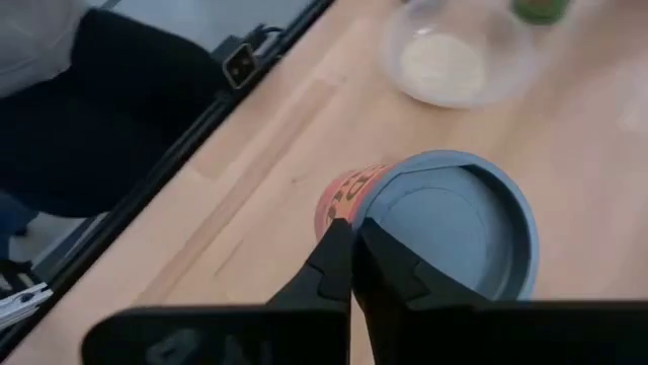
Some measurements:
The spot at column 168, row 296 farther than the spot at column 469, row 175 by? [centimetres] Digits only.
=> 21.5
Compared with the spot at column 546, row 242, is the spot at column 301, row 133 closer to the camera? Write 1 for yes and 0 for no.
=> 0
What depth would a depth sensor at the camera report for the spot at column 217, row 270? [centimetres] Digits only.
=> 33.8
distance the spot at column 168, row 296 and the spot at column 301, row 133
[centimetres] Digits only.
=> 22.6
